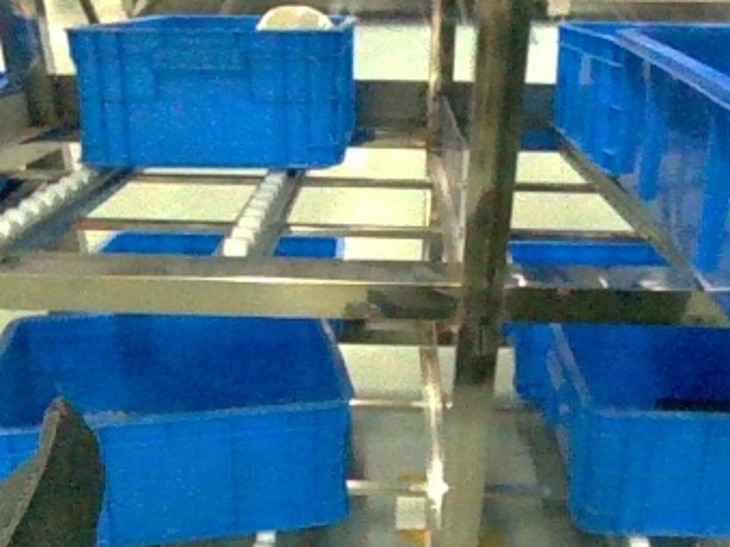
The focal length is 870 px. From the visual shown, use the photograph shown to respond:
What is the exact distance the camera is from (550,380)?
123.8cm

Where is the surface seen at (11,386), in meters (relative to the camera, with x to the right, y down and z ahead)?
(-0.439, 0.141, 1.098)

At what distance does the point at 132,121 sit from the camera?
1.02m

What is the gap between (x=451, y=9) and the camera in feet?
4.29

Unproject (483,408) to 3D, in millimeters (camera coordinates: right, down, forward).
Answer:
(111, 125, 803)

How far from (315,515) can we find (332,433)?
4.43 inches

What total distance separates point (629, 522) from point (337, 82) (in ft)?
2.06

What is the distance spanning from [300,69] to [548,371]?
573mm

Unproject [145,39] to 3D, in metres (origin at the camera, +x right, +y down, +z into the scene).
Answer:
(-0.248, -0.266, 0.988)

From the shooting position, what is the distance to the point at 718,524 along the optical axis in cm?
101.2

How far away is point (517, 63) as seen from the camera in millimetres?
636

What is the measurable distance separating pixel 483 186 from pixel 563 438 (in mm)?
597

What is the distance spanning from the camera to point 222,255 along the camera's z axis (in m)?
0.78

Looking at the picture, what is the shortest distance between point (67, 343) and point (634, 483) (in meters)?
0.76

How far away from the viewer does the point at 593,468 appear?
998mm

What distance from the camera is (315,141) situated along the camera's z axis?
1025 mm

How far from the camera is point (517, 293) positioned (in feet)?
2.42

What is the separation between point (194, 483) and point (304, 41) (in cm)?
51.8
